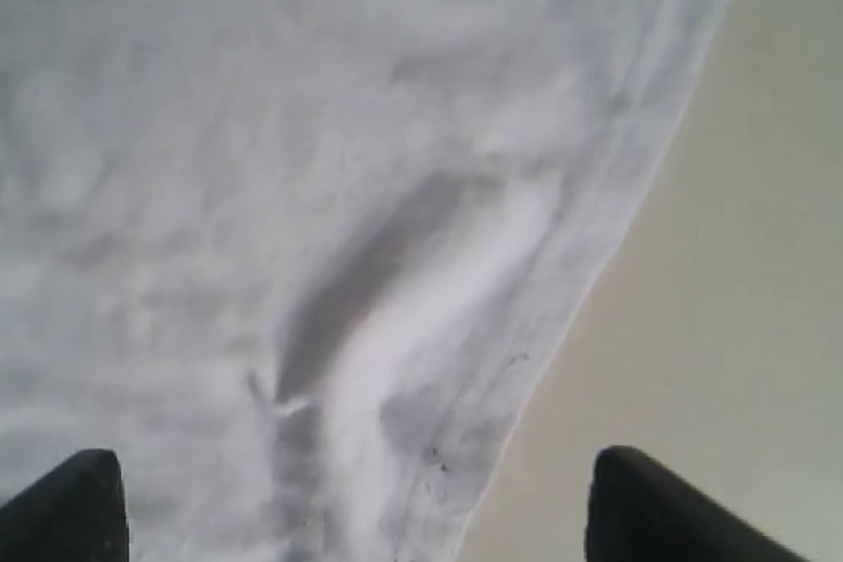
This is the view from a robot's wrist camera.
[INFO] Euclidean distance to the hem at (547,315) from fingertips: 13 centimeters.
